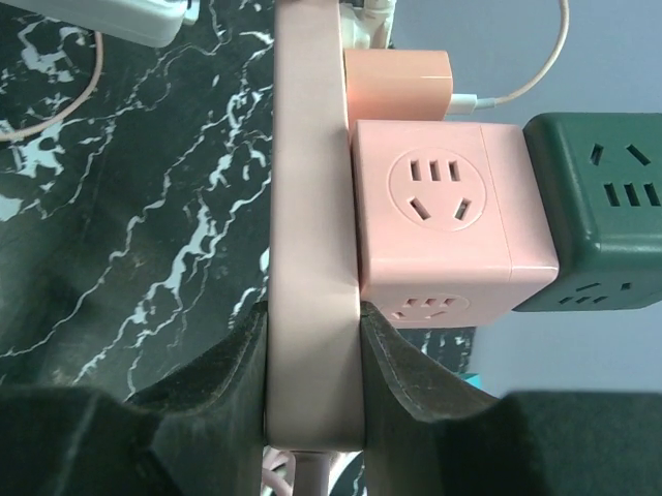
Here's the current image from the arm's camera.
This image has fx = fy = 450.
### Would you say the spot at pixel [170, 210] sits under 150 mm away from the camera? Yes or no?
no

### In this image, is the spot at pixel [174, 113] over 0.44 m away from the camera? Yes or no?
no

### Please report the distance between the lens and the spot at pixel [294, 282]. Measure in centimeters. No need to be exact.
13 cm

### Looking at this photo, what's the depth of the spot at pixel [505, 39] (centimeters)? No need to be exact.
53 cm

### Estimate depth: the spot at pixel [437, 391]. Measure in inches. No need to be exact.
3 in

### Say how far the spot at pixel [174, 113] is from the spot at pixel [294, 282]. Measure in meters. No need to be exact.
0.21 m

